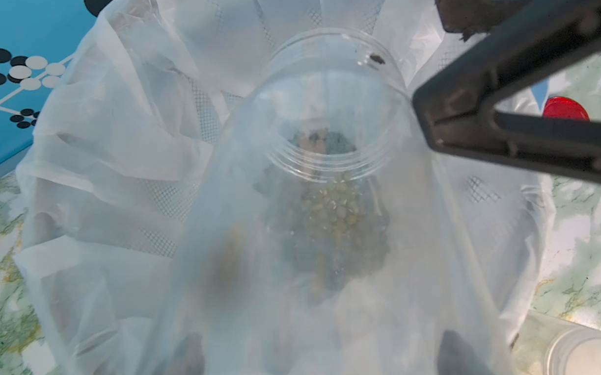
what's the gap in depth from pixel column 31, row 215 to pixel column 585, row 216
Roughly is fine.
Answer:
8 in
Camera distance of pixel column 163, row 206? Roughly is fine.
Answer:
9 in
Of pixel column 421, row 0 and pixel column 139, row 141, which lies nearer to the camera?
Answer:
Pixel column 421, row 0
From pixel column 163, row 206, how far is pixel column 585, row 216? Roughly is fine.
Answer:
18 in
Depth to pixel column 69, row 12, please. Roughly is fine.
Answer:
15 in
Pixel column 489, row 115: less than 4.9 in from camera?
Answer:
Yes
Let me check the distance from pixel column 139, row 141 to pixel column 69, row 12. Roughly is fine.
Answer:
12 in
